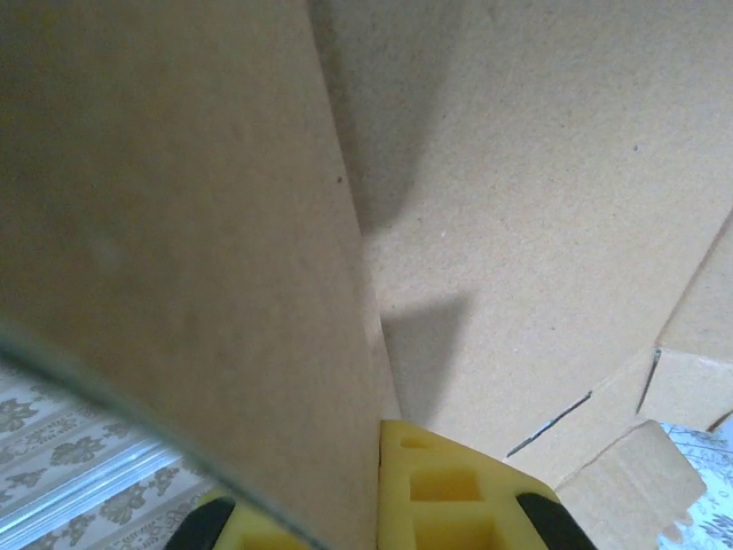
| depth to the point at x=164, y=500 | 66.7 centimetres |
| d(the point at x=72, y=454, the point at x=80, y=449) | 1.2 centimetres |
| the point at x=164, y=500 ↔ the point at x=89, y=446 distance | 13.6 centimetres |
